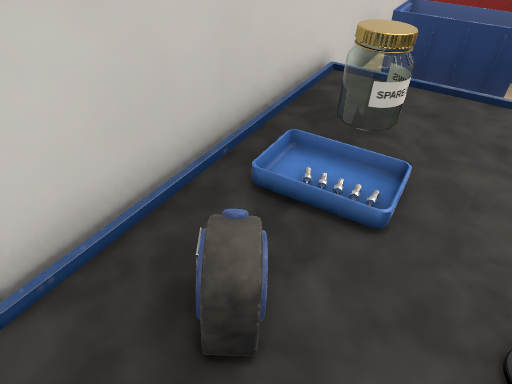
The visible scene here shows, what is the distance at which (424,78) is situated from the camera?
0.758m

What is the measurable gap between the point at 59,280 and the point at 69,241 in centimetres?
3.0

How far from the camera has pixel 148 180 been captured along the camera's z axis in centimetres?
33.9

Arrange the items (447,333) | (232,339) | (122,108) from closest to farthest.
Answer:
1. (232,339)
2. (447,333)
3. (122,108)

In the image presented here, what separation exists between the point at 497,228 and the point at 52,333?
347mm

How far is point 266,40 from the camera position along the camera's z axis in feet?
1.449

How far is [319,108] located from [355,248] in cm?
25.8

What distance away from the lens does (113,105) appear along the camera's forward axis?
10.88 inches

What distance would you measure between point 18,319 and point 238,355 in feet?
0.456

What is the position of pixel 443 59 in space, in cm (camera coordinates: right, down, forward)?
(35.0, -24.7, 72.4)

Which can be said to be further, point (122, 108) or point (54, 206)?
point (122, 108)

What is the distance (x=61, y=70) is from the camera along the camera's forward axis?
0.232m

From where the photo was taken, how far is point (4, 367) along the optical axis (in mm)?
216

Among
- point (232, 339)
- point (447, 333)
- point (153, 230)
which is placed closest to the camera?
point (232, 339)

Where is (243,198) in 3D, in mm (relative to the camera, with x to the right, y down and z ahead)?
(-11, 6, 349)

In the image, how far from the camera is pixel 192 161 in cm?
39.0

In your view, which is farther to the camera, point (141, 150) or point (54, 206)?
point (141, 150)

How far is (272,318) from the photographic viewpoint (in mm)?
249

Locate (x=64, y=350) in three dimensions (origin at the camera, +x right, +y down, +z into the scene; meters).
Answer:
(-0.111, 0.092, 0.226)

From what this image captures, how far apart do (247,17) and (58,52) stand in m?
0.218

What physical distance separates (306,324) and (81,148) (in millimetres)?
190

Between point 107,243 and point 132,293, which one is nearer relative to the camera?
point 132,293

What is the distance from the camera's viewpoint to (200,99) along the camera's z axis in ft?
1.204
